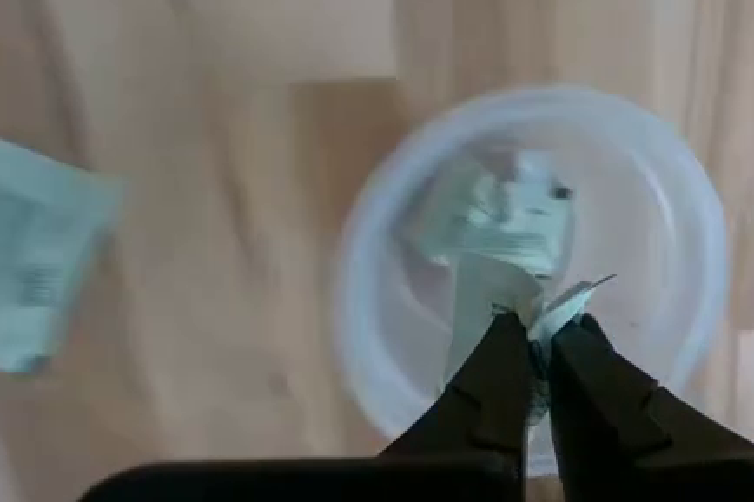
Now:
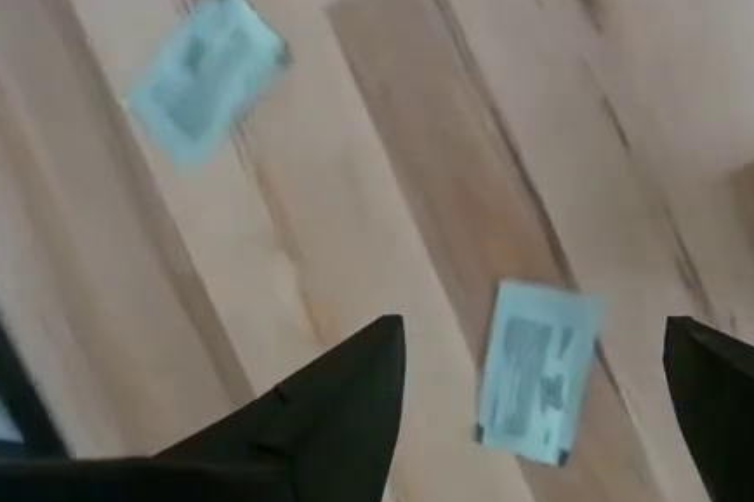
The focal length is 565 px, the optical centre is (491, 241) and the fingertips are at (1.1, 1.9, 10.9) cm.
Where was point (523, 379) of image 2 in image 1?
out of view
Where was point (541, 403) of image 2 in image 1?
[17, 296]
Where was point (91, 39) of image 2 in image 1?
out of view
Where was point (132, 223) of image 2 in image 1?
out of view
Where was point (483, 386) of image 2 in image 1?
out of view
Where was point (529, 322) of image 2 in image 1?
[12, 194]
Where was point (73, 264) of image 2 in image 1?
out of view
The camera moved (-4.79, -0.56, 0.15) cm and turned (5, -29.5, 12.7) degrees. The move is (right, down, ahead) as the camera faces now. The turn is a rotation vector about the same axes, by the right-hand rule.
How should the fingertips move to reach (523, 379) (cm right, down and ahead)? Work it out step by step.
Match in image 1: out of view, so can't triangulate
Estimated depth ≈ 18.9 cm
Right of the camera = (x - centre x) × depth / focal length = (523 - 491) × 18.9 / 565 = 1.1 cm
Down from the camera = (y - centre y) × depth / focal length = (379 - 241) × 18.9 / 565 = 4.6 cm
Offset = (right, down, depth) - fingertips = (1.1, 4.6, 18.9) - (1.1, 1.9, 10.9) = (0.0, 2.7, 8.0) cm
Between the fingers? no
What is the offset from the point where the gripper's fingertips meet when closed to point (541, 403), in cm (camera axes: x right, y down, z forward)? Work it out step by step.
Match in image 1: (17, 296)
Lens distortion: small
Corrected for the turn = (17, 296) rotated by (-5, 29.5, -12.7) degrees = (403, 383)
Shift in x = 403 - 541 = -138 px
Pixels from centre = 403 - 491 = -88 px
Depth = (focal length × move right - pixels from centre × move ahead) / shift = (565 × (-4.79) - (-88) × 0.15) / (-138) = (-2706.35 - (-13.2)) / (-138) = -2693.15 / (-138) = 19.5 cm
Right of the camera = (x - centre x) × depth / focal length = (541 - 491) × 19.5 / 565 = 1.7 cm
Down from the camera = (y - centre y) × depth / focal length = (403 - 241) × 19.5 / 565 = 5.6 cm
Offset = (right, down, depth) - fingertips = (1.7, 5.6, 19.5) - (1.1, 1.9, 10.9) = (0.6, 3.7, 8.6) cm
Between the fingers? no
